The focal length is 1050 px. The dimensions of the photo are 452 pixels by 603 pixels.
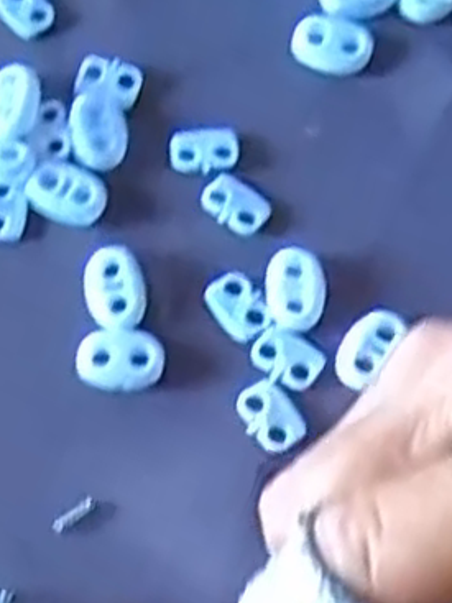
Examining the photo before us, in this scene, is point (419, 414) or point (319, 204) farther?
point (319, 204)

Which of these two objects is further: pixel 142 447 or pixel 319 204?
pixel 319 204

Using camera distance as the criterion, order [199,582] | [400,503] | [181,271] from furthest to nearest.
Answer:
[181,271]
[199,582]
[400,503]

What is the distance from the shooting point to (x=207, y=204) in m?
0.296

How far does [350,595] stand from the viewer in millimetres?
167

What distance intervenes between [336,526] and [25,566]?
4.45 inches

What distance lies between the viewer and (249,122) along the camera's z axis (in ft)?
1.005

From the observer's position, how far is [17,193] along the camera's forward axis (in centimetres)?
29.2

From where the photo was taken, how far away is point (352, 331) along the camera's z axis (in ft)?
0.914

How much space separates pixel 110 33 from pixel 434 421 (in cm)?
17.8

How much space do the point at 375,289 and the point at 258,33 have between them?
0.279 ft

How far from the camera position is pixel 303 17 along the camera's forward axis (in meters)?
0.316

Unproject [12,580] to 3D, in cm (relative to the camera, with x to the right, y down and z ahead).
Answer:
(-5.3, 7.0, 25.5)

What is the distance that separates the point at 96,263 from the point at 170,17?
8.2 cm

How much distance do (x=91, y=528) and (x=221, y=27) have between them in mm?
152

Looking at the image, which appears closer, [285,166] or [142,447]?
[142,447]

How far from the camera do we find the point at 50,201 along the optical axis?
291 mm

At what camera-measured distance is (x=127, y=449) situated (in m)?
0.271

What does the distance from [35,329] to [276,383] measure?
6.7cm

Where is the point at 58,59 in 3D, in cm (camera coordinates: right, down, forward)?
(-4.9, -7.0, 31.2)

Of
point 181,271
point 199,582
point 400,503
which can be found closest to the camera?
point 400,503

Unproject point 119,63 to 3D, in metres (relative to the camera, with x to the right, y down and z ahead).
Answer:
(-0.031, -0.068, 0.308)

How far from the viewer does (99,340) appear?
0.277 metres
